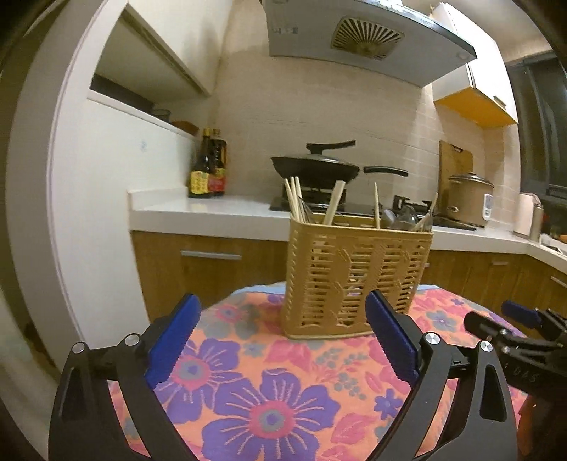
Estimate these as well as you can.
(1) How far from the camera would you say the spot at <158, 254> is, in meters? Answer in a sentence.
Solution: Looking through the camera, the spot at <158, 254> is about 0.471 m away.
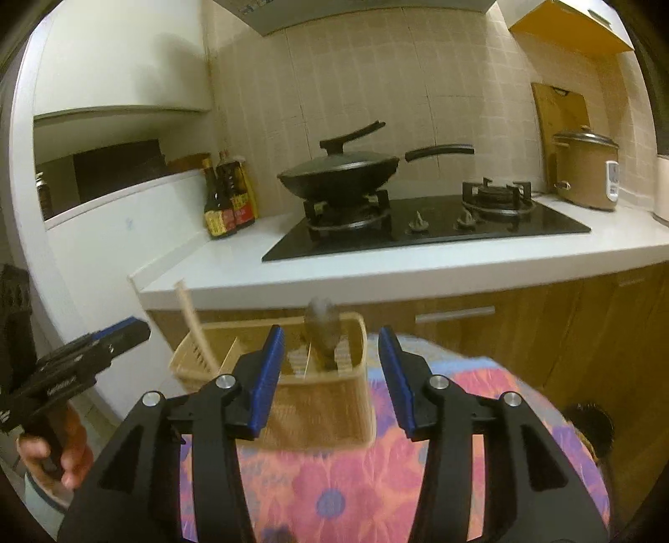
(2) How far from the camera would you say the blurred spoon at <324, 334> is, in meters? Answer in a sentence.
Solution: Looking through the camera, the blurred spoon at <324, 334> is about 0.228 m away.
